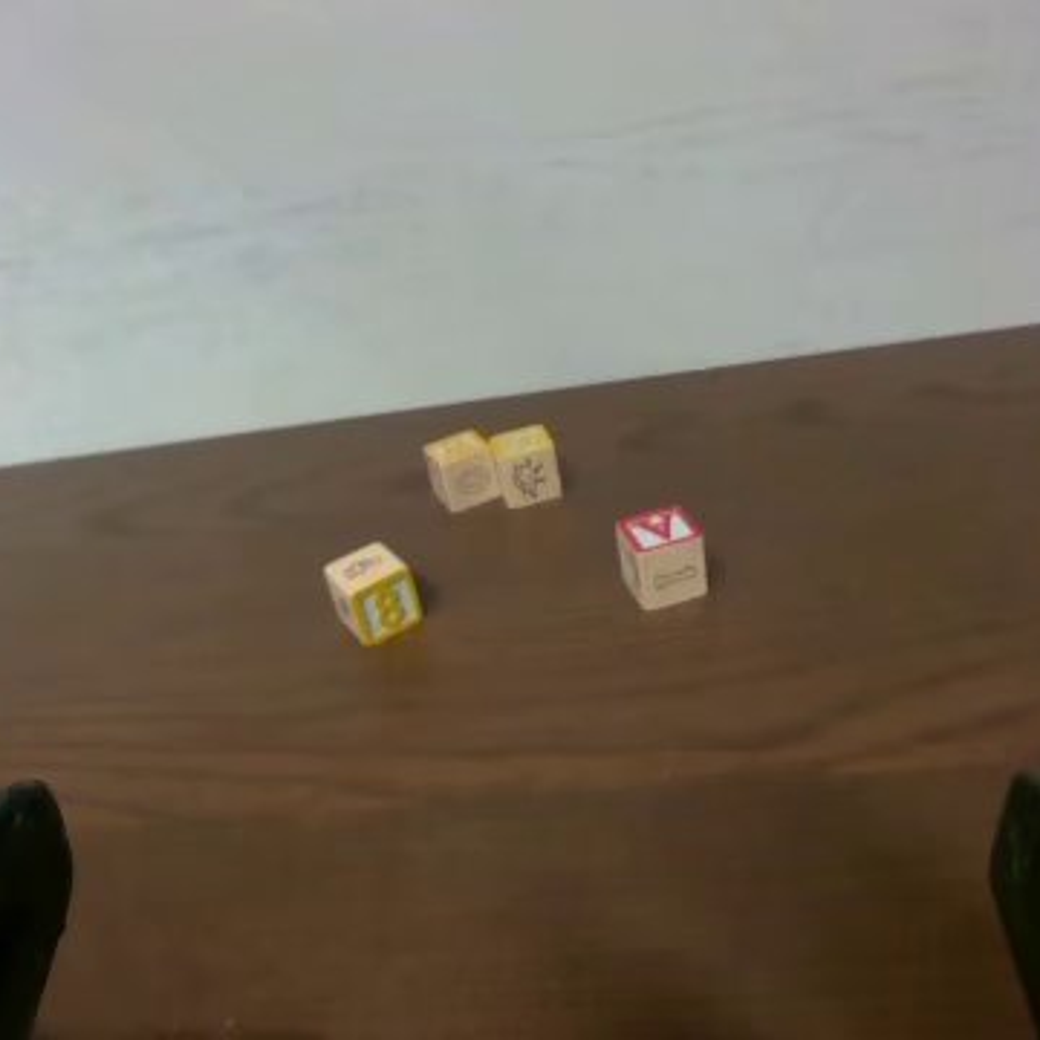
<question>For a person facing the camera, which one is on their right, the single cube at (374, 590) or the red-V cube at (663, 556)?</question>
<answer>The single cube</answer>
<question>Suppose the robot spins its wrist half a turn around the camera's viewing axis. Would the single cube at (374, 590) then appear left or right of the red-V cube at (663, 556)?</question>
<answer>Right</answer>
